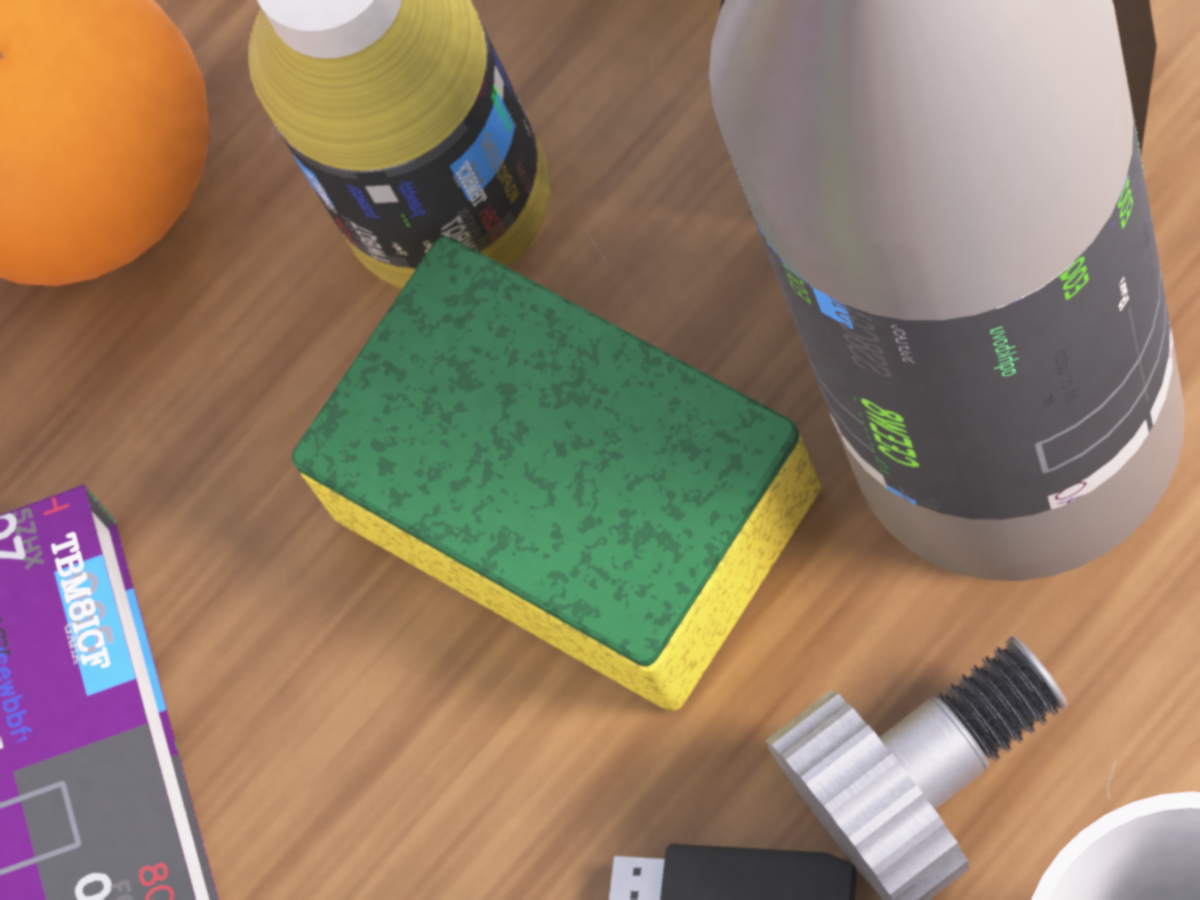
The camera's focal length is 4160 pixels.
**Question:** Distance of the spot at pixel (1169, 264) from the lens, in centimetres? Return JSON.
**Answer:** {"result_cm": 94.4}

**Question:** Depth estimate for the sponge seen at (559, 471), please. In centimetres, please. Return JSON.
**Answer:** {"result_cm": 91.3}

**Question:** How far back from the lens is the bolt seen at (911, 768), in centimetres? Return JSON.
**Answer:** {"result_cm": 87.8}

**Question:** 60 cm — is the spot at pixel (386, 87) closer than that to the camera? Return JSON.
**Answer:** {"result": false}

